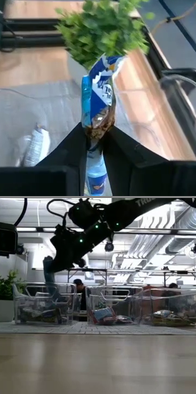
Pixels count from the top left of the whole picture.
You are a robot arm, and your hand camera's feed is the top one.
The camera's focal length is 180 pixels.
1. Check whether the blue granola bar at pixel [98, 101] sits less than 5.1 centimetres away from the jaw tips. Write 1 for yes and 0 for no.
1
